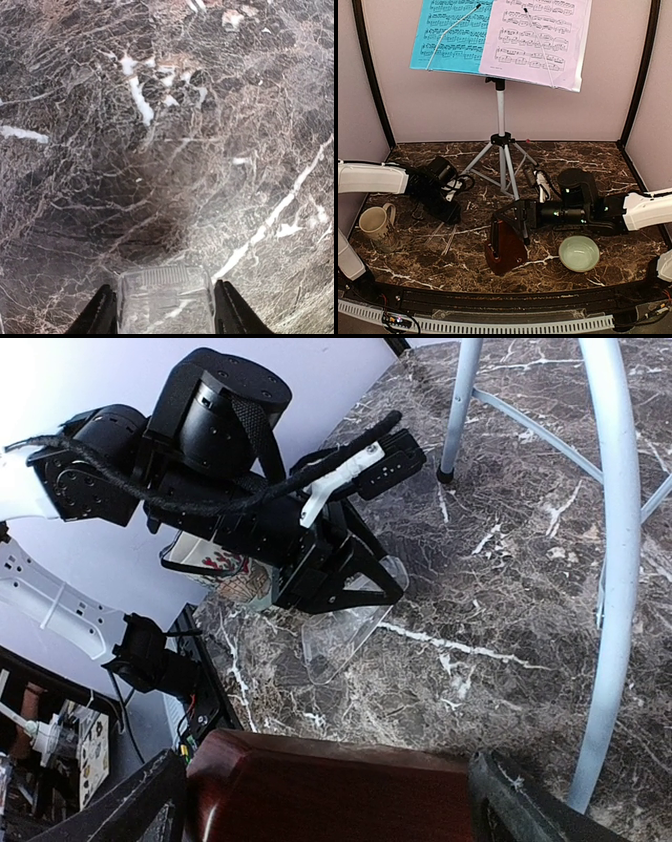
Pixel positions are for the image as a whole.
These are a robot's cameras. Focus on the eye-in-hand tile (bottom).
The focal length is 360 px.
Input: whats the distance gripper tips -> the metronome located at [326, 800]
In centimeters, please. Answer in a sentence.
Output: Measured from the fingertips, the metronome located at [326, 800] is 1.1 centimeters away.
